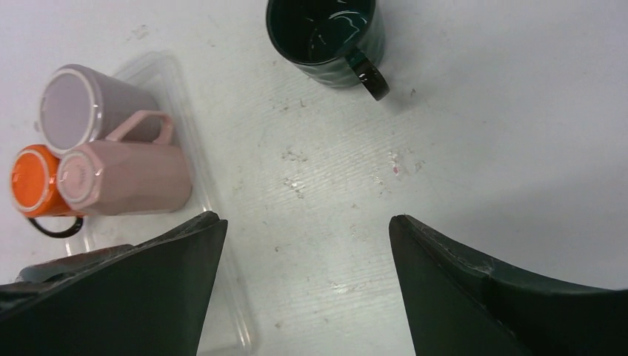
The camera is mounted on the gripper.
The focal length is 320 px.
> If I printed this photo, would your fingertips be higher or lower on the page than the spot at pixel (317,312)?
higher
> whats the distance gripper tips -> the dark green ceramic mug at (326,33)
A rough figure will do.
239 mm
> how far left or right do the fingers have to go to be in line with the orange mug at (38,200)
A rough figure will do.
298 mm to the left
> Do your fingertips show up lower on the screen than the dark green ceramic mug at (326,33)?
yes
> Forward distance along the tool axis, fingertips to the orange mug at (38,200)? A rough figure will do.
124 mm
